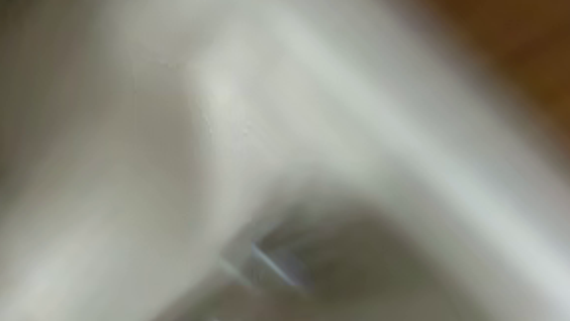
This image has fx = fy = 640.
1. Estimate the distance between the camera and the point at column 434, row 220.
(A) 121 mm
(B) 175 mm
B
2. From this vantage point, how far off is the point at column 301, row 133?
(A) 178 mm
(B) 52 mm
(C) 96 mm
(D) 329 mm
A
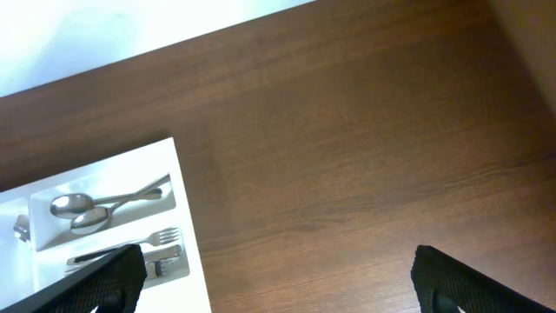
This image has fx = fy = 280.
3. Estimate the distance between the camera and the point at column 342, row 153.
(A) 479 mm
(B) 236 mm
A
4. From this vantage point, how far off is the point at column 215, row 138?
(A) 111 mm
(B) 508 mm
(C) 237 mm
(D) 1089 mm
B
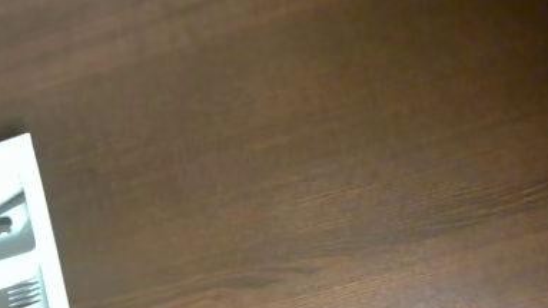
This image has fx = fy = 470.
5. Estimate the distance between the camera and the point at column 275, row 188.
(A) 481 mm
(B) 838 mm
A
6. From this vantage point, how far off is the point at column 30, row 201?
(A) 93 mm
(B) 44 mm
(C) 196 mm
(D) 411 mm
D
